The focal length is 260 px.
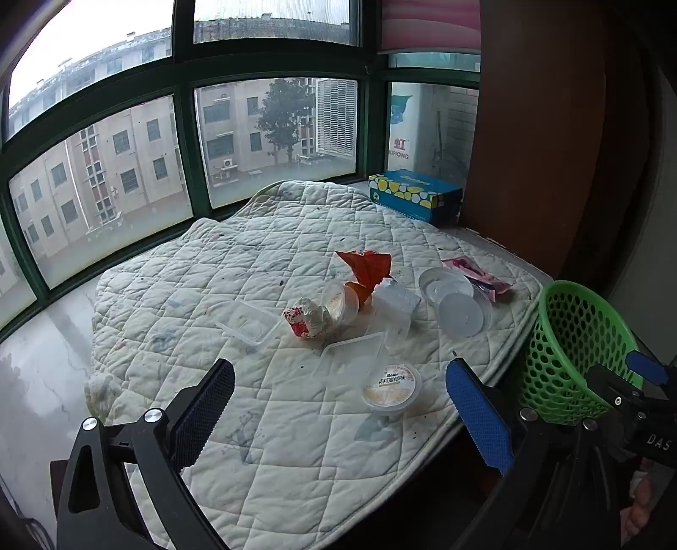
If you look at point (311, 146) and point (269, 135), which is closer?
point (269, 135)

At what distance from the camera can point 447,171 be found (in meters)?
1.098

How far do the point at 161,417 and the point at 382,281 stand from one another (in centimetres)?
31.3

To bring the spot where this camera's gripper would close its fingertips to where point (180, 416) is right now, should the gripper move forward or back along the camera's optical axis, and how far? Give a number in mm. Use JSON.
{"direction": "back", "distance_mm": 65}

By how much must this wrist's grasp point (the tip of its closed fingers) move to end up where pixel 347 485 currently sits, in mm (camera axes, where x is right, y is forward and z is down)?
(10, 69, 155)

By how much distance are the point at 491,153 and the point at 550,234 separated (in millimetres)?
222

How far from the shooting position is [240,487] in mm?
190

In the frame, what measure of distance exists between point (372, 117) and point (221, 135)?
1.724ft

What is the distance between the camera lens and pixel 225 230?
1.900 ft

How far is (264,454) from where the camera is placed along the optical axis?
224 mm

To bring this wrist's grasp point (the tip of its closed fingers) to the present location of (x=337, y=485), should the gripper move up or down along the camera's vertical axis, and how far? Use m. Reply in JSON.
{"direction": "down", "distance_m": 0.156}

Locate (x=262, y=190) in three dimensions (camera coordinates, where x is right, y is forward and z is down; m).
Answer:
(-0.216, 0.689, -0.281)

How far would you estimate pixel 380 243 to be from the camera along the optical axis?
0.540m

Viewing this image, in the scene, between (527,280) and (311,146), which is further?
(311,146)

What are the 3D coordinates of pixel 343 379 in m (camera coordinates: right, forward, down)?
(0.007, 0.299, 0.109)

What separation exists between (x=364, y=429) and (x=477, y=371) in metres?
0.167

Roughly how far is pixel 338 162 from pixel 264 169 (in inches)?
11.46

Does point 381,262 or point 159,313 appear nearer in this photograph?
point 381,262

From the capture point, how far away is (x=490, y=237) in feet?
1.829

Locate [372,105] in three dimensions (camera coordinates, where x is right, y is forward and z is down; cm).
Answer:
(12.2, 75.2, -64.5)

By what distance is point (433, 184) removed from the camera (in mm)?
635

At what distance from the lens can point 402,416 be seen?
0.842 ft

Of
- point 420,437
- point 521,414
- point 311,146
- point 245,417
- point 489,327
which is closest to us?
point 521,414

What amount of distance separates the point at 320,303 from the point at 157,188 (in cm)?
56.9

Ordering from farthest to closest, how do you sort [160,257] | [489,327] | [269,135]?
[269,135] > [160,257] > [489,327]

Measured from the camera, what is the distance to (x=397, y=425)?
0.813ft

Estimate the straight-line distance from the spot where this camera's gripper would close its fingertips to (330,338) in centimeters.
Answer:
22.1
